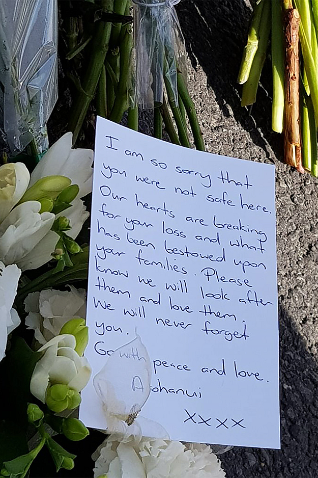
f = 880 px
[request] Let me know the length of the handwritten note.
[reply] Roughly 0.168 m
[request] Measure longest side of the green flower bud near (46, 188).
[reply] Roughly 0.027 m
[request] how wide the white freesia flower near (59, 367) is?
[reply] Roughly 0.026 m
